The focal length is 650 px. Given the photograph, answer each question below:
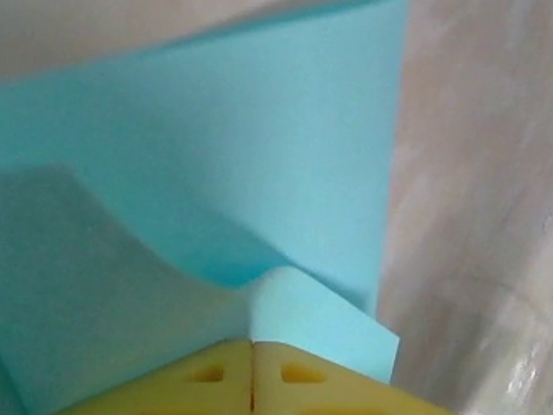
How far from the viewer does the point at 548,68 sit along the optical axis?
0.18 meters

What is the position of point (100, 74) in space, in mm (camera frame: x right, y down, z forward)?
(-17, -13, 62)

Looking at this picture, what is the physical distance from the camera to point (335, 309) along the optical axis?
0.11 meters

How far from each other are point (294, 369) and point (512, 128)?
0.11 meters

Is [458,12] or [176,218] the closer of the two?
[176,218]

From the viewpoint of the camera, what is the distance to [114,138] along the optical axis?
0.217ft

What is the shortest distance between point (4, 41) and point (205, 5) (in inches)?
0.97

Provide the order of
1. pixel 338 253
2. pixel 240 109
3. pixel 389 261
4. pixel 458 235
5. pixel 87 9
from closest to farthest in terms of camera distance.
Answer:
pixel 87 9, pixel 240 109, pixel 338 253, pixel 389 261, pixel 458 235

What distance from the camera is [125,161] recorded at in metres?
0.07

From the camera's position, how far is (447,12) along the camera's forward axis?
119 mm

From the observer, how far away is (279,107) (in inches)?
3.38

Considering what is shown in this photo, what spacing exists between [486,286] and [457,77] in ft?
0.27

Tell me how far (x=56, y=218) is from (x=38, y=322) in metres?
0.01

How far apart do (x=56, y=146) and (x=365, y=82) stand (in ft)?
0.18

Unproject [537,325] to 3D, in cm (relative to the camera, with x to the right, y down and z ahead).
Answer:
(10.4, 4.7, 26.9)

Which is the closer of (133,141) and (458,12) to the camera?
(133,141)

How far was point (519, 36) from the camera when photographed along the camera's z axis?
0.15 metres

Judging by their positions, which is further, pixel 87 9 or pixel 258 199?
pixel 258 199

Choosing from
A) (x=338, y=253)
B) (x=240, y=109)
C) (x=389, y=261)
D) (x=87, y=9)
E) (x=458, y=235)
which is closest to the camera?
(x=87, y=9)

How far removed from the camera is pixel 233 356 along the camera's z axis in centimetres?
8.6

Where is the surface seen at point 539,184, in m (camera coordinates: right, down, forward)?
(0.082, -0.008, 0.207)

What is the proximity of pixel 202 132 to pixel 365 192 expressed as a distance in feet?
0.14

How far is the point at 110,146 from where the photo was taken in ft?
0.22
